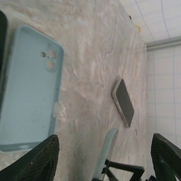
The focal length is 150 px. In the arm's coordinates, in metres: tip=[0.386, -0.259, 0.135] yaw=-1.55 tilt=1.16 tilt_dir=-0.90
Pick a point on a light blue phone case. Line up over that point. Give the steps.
Light blue phone case: pixel (30, 90)
Where the gripper would land: (2, 128)
Gap right in the picture ≈ 0.031 m
Gap up in the picture ≈ 0.043 m
Picture right, in the arm's axes = (cos(yaw), sin(yaw)) = (cos(-1.55), sin(-1.55)) = (0.021, -1.000)
Picture up, in the arm's axes = (-sin(yaw), cos(yaw)) = (1.000, 0.021)
Move = gap right × picture right + gap up × picture up = 0.031 × (0.021, -1.000) + 0.043 × (1.000, 0.021) = (0.044, -0.030) m
Goal = tip + move = (0.386, -0.259) + (0.044, -0.030) = (0.430, -0.289) m
Distance to move = √(0.044² + (-0.030)²) = 0.053 m
Lined up before the move (within 0.02 m)? 0.053 ≥ 0.02, so no
